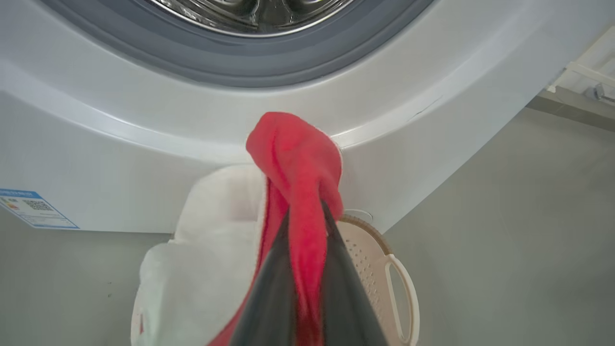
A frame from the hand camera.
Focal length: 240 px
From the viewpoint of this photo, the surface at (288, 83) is 9.0 inches away.
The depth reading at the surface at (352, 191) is 13.5 inches.
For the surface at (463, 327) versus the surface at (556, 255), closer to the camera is the surface at (463, 327).
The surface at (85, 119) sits 9.1 inches from the camera.
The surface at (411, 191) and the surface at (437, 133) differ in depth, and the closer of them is the surface at (437, 133).
